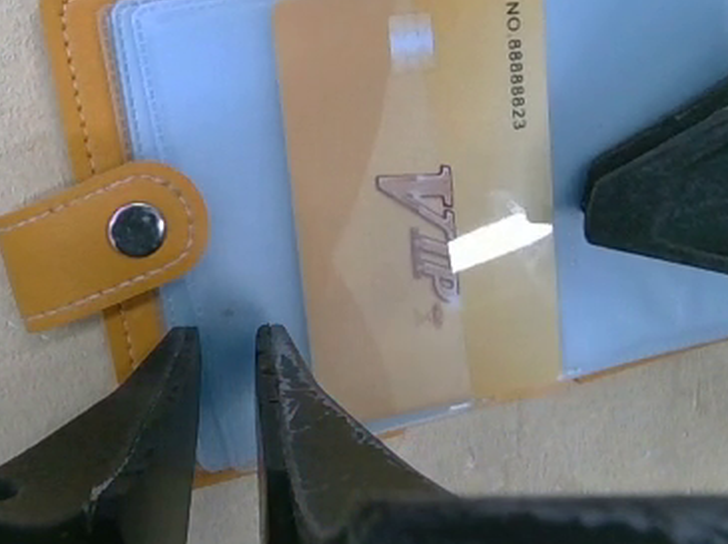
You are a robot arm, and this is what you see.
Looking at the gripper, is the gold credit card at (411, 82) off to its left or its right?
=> right
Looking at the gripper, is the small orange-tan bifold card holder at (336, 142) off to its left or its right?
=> right
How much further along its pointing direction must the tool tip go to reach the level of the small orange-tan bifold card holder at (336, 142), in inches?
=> approx. 1.1 in
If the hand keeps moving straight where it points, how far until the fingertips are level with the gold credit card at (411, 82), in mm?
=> approx. 37 mm
